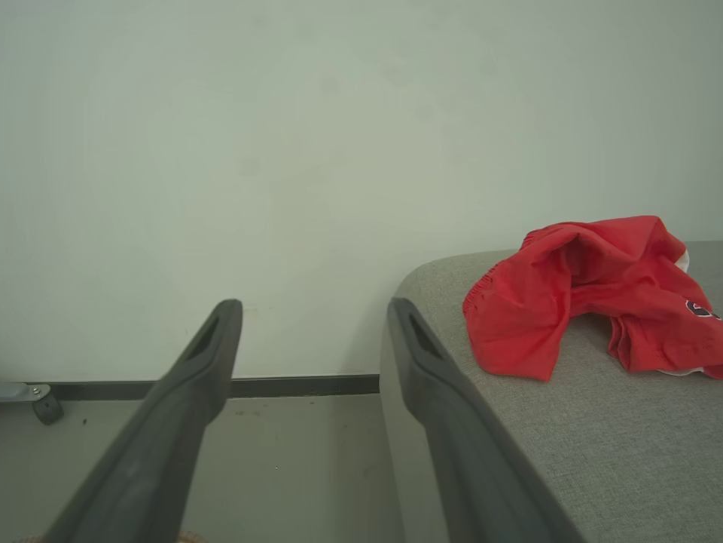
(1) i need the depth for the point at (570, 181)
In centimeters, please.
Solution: approximately 60.0 centimeters
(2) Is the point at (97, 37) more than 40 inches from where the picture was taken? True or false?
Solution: false
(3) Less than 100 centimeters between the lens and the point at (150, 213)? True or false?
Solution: true
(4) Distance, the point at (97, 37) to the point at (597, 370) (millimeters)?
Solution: approximately 674 millimeters
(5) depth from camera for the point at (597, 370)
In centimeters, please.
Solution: approximately 31.0 centimeters
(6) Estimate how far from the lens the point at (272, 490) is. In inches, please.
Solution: approximately 22.9 inches
